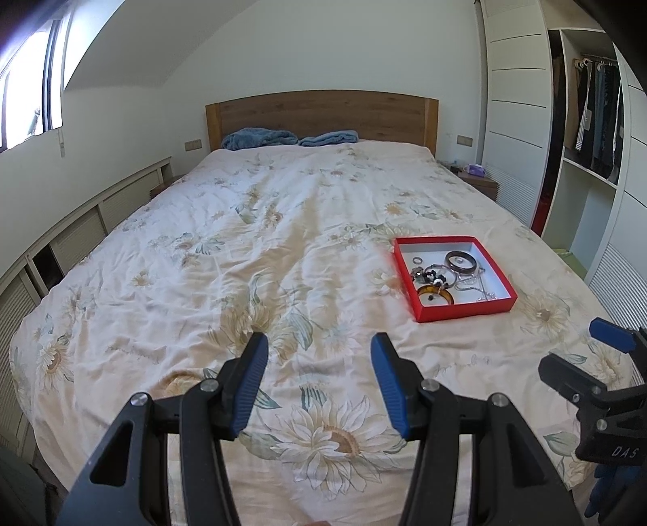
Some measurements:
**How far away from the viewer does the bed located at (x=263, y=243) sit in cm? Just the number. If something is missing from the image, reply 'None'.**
54.2

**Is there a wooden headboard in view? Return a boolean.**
True

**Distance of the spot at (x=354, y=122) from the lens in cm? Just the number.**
163.9

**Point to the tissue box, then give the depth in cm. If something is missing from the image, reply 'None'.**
None

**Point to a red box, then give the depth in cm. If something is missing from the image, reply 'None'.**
(x=465, y=314), 36.2 cm

